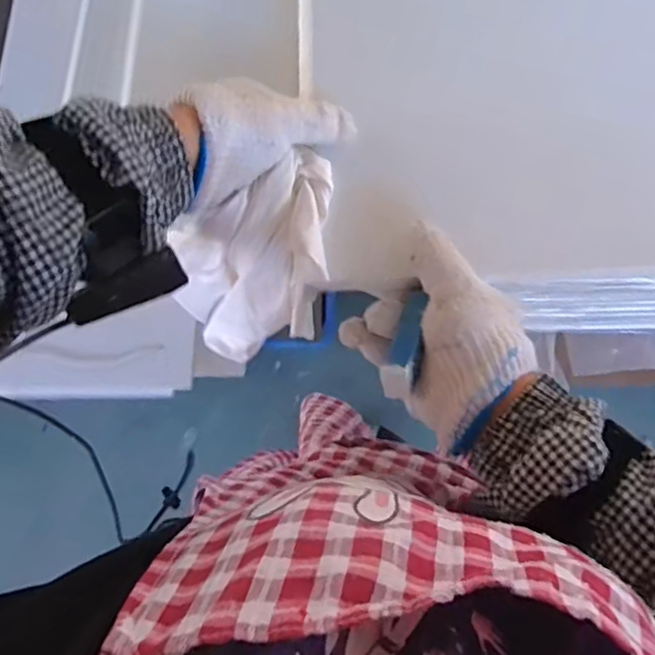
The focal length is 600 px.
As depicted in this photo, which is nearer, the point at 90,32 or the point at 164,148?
the point at 164,148

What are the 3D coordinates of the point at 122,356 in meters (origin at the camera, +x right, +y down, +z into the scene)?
(-0.279, 0.034, 0.830)

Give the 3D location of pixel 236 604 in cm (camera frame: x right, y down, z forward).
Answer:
(-2.8, 8.5, 19.9)

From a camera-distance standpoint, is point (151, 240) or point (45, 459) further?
point (45, 459)

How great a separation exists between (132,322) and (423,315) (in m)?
0.54

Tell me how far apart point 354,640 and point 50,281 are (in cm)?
20.3

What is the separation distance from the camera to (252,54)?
53.9cm

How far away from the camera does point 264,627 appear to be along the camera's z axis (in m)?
0.19

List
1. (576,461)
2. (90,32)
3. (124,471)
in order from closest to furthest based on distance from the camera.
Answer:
1. (576,461)
2. (90,32)
3. (124,471)

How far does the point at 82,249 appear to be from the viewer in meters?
0.31

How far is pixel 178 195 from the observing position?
338mm

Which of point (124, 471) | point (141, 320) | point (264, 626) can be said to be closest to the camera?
point (264, 626)

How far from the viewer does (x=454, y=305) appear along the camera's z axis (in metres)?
0.34

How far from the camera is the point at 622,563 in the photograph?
30.0 centimetres

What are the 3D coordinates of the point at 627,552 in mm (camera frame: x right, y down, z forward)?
(146, 107, 300)

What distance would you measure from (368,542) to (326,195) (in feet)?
0.77

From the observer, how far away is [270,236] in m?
0.39

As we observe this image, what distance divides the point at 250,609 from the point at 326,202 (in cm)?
25.4

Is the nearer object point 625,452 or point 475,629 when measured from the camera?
point 475,629

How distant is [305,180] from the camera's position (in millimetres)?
387

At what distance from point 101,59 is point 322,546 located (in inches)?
17.79

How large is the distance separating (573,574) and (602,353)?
3.870 ft

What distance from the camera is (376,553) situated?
216 millimetres
